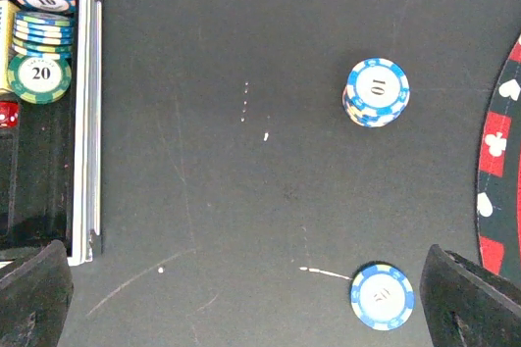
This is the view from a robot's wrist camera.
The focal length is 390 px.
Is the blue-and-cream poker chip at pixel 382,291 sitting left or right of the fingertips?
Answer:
Right
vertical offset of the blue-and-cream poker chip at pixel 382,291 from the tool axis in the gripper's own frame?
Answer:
Down: 12.3 centimeters
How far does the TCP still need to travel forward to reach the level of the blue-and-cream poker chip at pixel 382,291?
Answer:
Approx. 10.6 centimeters
